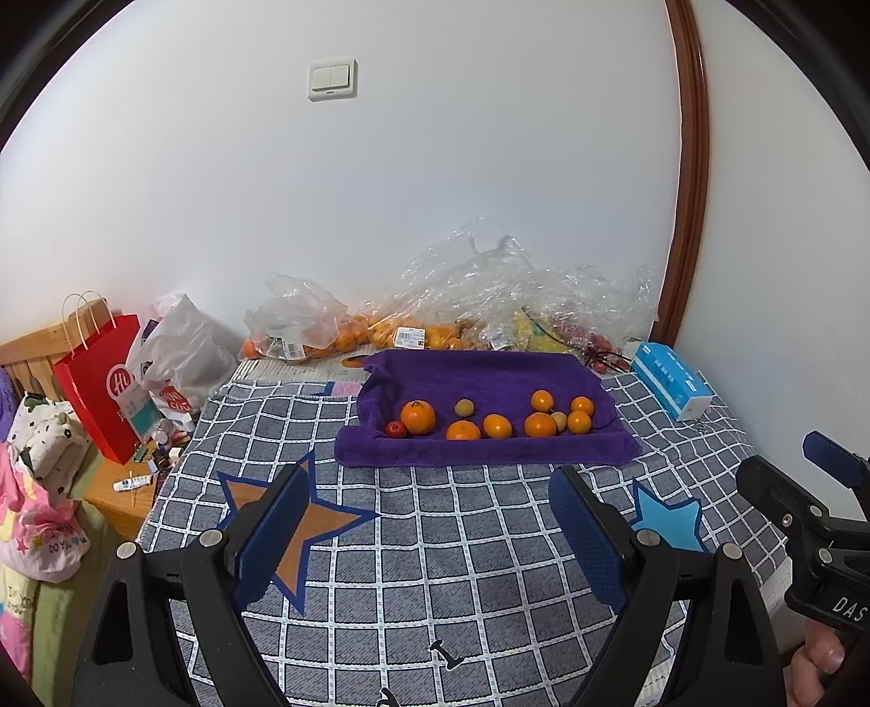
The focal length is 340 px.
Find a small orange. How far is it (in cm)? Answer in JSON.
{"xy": [418, 416], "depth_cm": 40.6}
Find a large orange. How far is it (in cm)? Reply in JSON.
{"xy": [463, 428], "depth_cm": 39.3}
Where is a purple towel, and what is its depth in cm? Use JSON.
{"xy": [499, 384], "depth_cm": 52.0}
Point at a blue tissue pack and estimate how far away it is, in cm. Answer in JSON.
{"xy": [684, 396], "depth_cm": 42.2}
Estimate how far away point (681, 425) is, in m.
0.44
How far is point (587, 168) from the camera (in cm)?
52.6
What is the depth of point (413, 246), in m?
0.60
